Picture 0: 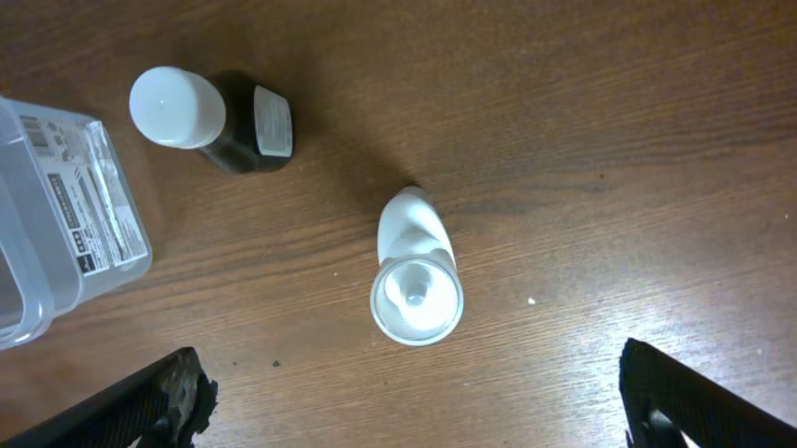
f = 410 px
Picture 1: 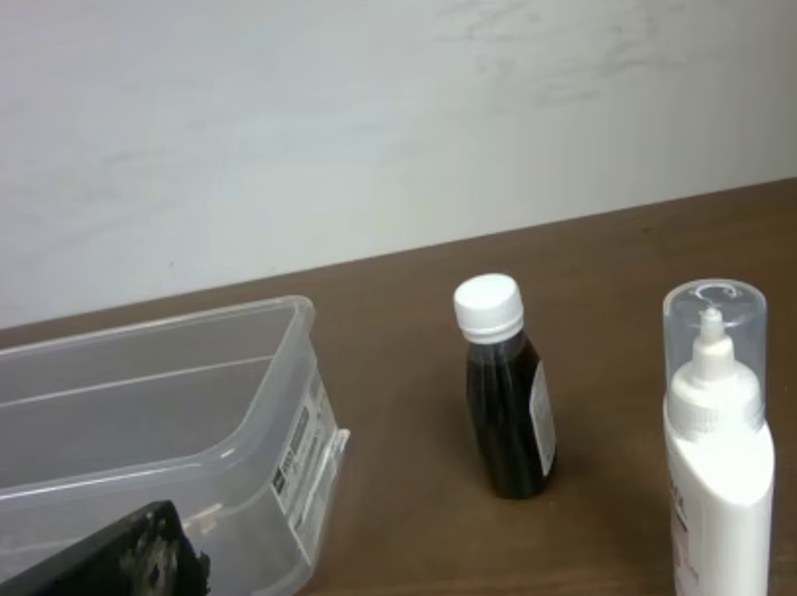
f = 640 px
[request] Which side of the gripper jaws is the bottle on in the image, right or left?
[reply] Right.
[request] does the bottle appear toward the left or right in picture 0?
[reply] Left.
